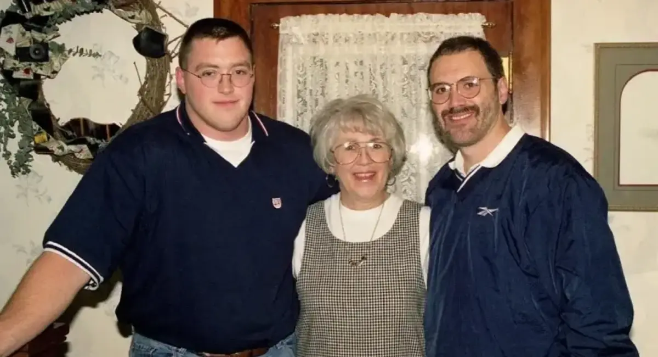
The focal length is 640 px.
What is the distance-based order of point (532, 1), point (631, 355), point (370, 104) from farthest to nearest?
point (532, 1), point (370, 104), point (631, 355)

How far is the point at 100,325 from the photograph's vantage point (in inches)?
104

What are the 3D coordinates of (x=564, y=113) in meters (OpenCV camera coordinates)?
(0.90, -0.25, 2.45)

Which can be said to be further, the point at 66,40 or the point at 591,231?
the point at 66,40

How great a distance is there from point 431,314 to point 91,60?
172 centimetres

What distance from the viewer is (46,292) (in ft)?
5.05

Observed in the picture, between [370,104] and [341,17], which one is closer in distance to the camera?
[370,104]

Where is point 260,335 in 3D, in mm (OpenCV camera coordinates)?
(-194, 440, 1812)

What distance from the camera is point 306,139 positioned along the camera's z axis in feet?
6.77

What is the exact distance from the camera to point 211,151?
1806 mm

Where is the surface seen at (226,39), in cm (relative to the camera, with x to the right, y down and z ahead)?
(-28, -38, 176)

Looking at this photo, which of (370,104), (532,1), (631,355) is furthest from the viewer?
(532,1)

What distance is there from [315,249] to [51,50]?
4.70ft

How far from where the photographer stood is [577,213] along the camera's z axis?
5.05 feet

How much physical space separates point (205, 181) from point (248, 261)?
252mm

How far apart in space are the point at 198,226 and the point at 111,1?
124 cm

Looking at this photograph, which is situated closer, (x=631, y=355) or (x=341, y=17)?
(x=631, y=355)

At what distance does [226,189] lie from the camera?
1.78 metres

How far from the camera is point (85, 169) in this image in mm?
2613

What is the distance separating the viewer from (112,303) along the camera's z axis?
2.64m

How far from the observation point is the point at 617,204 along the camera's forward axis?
2438 mm

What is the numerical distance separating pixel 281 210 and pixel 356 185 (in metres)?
0.23

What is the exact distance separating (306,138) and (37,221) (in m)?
1.33
